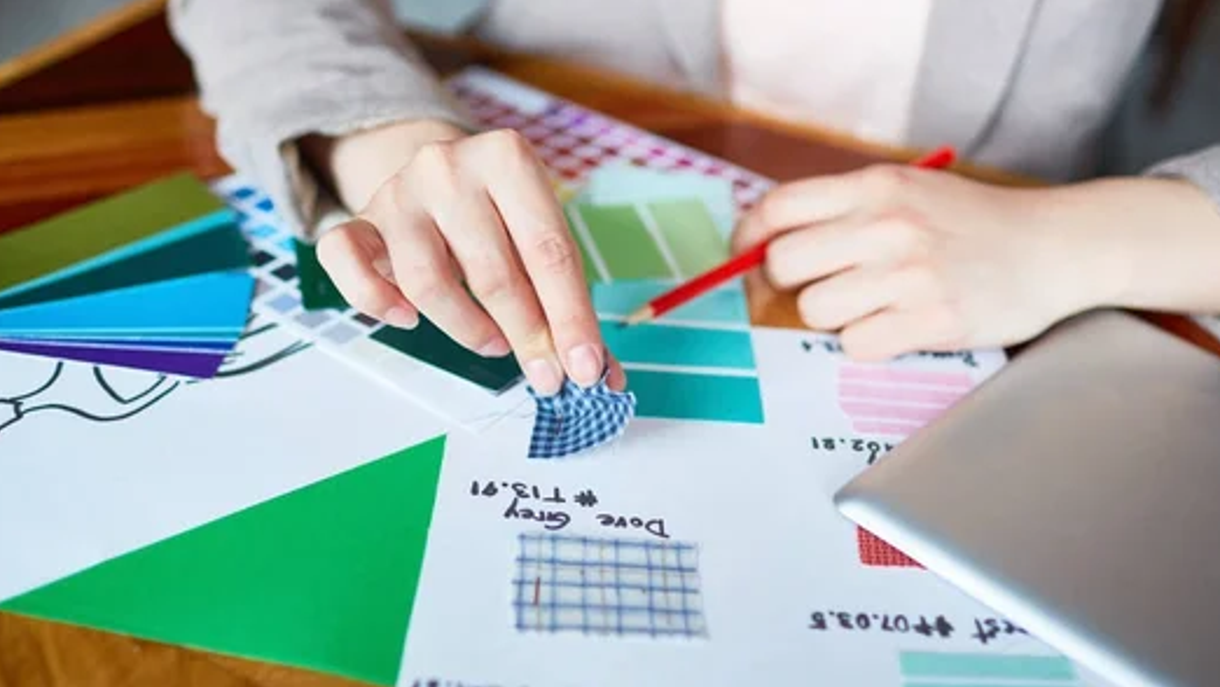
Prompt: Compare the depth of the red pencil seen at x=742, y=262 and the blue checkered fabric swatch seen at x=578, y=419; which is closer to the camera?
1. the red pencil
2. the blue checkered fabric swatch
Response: 2

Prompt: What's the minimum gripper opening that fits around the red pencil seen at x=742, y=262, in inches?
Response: 0.2 inches

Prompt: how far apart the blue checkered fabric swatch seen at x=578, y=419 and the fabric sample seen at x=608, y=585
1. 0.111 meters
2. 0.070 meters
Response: 2

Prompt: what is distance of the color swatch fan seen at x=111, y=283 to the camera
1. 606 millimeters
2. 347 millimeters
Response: 1

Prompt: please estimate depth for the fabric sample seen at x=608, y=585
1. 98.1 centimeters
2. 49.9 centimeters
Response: 2

